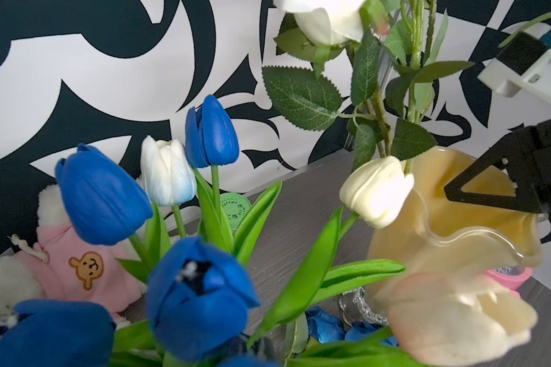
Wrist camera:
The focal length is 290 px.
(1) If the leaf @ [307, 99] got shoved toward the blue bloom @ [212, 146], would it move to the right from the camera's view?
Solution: no
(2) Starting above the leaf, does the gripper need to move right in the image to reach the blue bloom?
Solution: no
